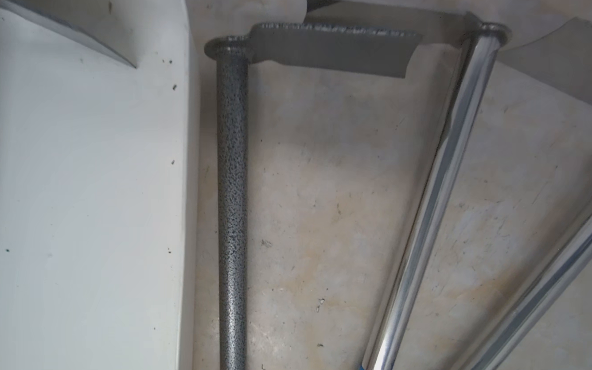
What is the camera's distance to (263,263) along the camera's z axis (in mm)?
234

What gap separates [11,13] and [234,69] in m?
0.17

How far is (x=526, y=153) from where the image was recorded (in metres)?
0.26

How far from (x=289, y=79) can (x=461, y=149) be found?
0.13 metres

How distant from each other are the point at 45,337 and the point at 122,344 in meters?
0.06

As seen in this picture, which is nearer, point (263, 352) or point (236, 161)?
point (236, 161)

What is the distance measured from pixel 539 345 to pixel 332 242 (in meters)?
0.19

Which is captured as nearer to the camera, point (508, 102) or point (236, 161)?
point (236, 161)

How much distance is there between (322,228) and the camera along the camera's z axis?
0.788 ft

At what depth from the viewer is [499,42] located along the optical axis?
9.00 inches

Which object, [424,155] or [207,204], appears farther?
[424,155]

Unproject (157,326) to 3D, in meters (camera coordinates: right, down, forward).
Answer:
(-0.114, 0.109, 0.221)

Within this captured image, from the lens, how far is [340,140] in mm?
239

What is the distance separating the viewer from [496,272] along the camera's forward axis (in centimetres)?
26.1

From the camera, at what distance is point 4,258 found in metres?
0.20

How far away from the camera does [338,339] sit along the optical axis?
0.25 metres

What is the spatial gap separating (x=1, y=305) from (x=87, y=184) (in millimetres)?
120

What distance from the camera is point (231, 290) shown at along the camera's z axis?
0.676 ft

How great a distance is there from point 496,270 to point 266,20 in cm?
25.5

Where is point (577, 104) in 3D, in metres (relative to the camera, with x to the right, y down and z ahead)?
(0.203, -0.052, 0.262)

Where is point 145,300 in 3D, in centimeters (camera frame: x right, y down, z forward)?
(-12.2, 8.7, 21.8)
